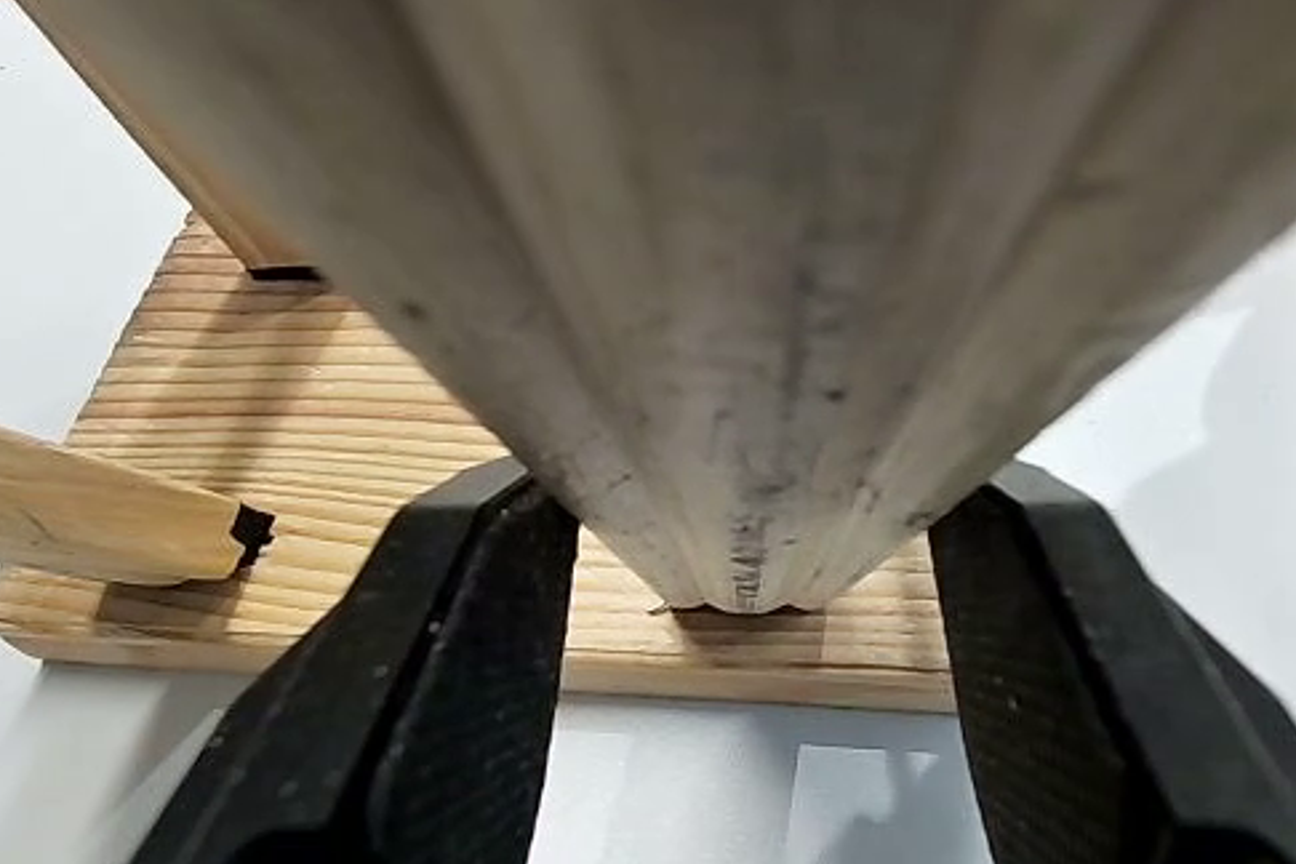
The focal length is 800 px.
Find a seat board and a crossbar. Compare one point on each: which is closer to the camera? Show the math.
Seat board: pixel (305, 388), depth ≈ 19.9 cm
Crossbar: pixel (12, 489), depth ≈ 13.0 cm
Depths: 13.0 < 19.9
Answer: crossbar
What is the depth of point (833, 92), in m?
0.035
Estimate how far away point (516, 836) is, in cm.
7.4
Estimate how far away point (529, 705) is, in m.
0.078
